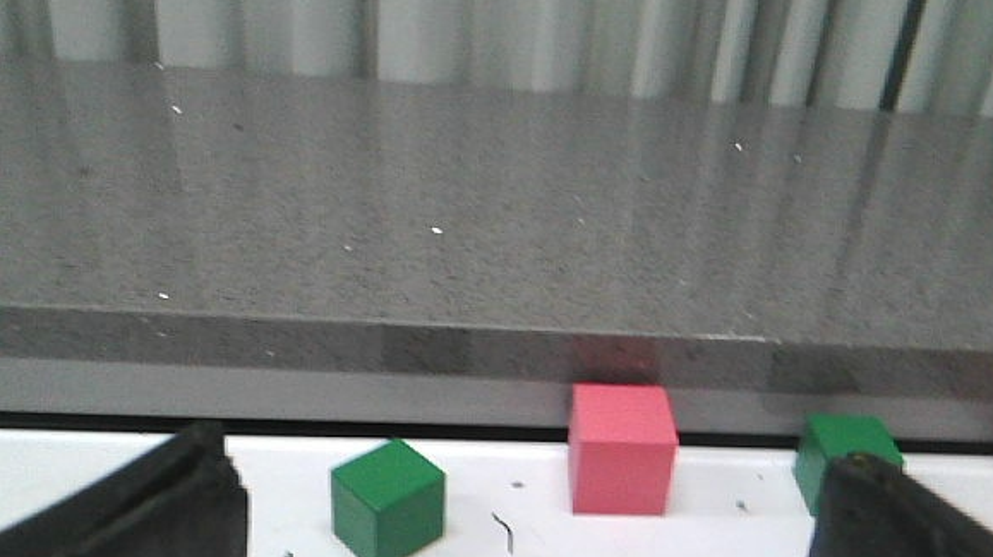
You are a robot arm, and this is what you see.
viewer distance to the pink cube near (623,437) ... 0.501 metres
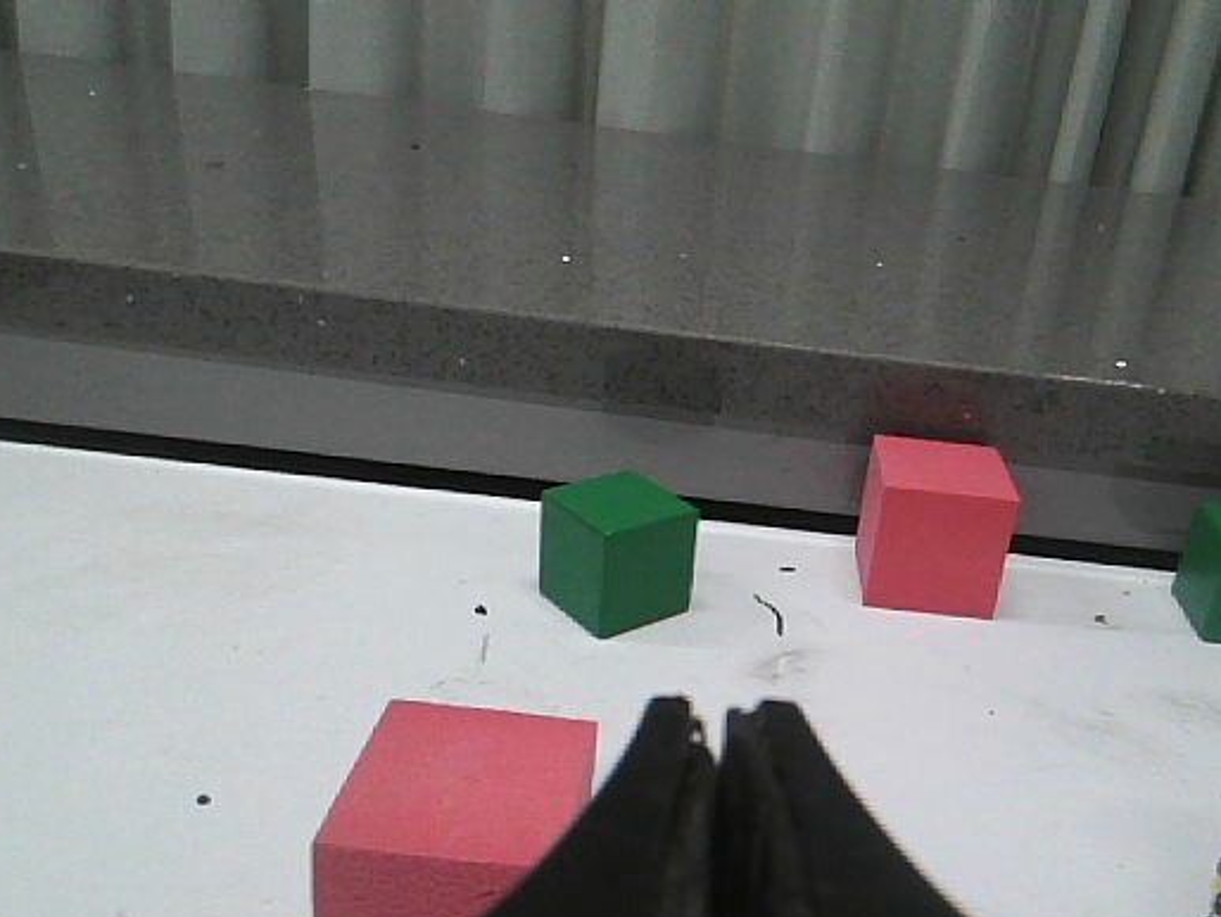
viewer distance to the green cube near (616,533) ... 0.456 metres
